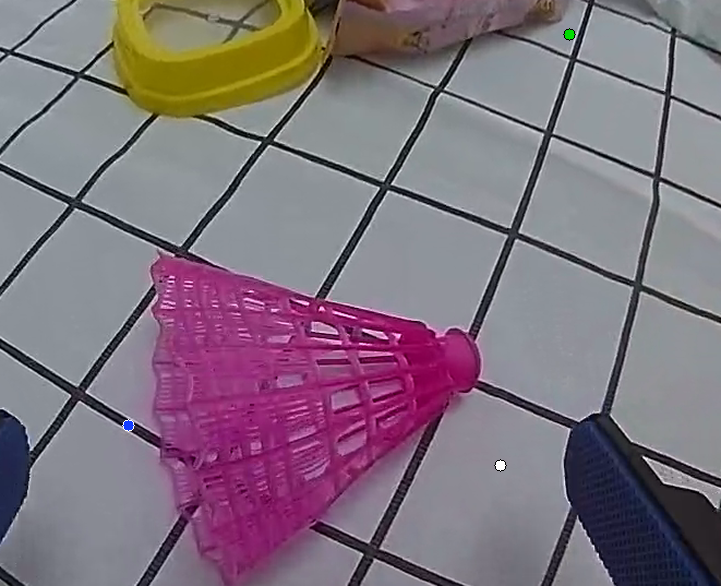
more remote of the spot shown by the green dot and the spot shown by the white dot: The spot shown by the green dot.
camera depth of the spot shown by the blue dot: 149 mm.
